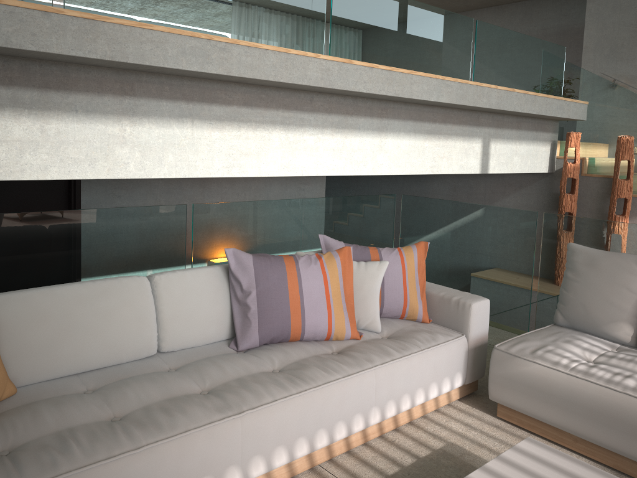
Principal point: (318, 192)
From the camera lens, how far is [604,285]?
10.2ft

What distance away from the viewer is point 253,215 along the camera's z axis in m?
4.12

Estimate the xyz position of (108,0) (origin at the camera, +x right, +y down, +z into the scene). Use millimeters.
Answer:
(-1036, -946, 2712)

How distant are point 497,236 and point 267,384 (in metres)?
2.70

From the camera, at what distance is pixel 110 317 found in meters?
2.47

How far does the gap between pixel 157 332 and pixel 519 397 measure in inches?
72.2

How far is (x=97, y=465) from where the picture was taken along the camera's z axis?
1744 mm

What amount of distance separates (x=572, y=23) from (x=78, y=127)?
9.63 meters

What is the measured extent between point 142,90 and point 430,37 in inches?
94.6

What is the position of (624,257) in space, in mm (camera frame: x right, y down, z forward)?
(1729, 364, 3102)

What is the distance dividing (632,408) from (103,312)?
93.0 inches

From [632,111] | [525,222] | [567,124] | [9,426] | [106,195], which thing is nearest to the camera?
[9,426]

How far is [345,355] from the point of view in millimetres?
2701

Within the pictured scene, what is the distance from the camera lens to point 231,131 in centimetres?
334

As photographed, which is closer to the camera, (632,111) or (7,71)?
(7,71)

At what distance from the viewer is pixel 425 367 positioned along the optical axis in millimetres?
2820

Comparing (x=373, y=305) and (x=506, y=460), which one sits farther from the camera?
(x=373, y=305)

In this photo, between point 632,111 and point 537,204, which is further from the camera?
point 537,204

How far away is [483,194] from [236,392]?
5207 millimetres

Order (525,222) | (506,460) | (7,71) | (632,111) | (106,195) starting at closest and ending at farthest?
(506,460) → (7,71) → (525,222) → (106,195) → (632,111)

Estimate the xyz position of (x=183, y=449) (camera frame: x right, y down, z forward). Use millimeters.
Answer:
(-473, 900, 1933)

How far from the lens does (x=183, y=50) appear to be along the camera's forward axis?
277 centimetres

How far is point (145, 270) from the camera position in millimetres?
3602
